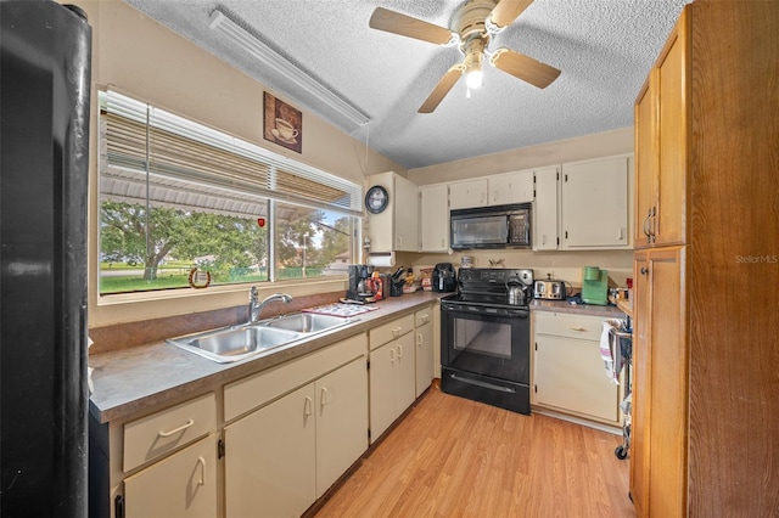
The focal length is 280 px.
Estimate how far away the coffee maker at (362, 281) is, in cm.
246.5
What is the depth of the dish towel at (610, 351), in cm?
162.5
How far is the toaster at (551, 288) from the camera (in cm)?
249.4
